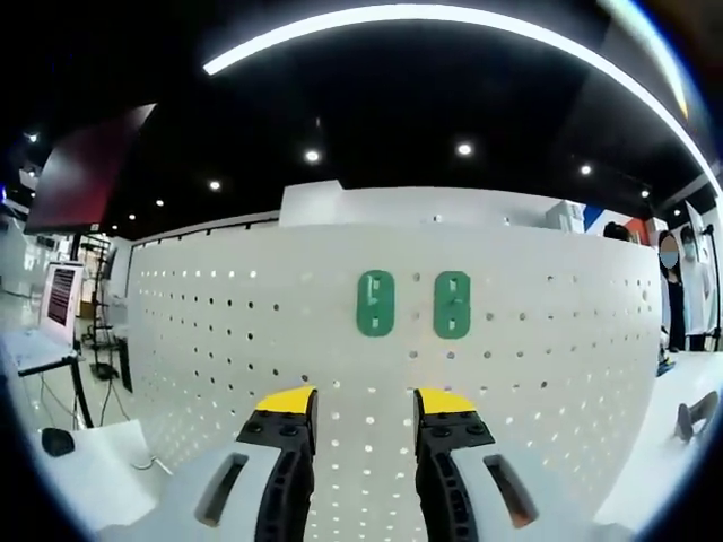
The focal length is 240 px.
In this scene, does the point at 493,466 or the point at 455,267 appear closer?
the point at 493,466

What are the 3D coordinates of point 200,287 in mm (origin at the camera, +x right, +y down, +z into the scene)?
(-163, 7, 195)

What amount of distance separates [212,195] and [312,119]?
227.1 centimetres

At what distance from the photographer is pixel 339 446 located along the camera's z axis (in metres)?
0.15

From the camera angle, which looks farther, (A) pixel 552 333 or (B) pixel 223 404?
(B) pixel 223 404

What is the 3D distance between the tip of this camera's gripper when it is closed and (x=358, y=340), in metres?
0.04

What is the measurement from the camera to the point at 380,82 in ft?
5.35

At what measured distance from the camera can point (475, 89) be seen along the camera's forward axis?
149.6cm

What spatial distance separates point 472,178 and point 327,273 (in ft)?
9.85

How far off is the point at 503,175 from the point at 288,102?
8.484ft

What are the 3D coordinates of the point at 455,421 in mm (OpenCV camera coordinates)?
(32, 51, 70)

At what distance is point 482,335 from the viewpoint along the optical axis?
0.14 meters

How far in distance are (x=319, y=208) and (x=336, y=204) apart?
20.2cm

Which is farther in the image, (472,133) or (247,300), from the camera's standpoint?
(472,133)

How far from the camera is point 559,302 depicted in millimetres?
132

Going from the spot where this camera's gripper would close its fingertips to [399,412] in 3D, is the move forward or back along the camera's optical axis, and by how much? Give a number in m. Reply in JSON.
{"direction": "forward", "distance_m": 0.019}

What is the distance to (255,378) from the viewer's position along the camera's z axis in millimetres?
171

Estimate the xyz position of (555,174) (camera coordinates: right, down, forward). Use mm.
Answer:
(2411, -1342, 2094)

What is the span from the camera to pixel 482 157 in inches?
88.11

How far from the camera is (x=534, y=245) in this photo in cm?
14.1

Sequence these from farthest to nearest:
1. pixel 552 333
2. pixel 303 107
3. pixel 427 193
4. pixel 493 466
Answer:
pixel 427 193 → pixel 303 107 → pixel 552 333 → pixel 493 466

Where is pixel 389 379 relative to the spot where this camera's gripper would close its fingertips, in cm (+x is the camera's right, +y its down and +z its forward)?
(0.5, 1.2, 2.3)

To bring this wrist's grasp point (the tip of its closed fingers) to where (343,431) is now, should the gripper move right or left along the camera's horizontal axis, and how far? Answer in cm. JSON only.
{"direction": "left", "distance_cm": 2.7}

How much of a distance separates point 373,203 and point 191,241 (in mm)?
2711

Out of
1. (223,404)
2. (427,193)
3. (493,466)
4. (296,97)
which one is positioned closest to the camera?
(493,466)

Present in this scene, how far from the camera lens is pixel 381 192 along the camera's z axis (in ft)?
9.11

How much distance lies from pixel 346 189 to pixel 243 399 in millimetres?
3028
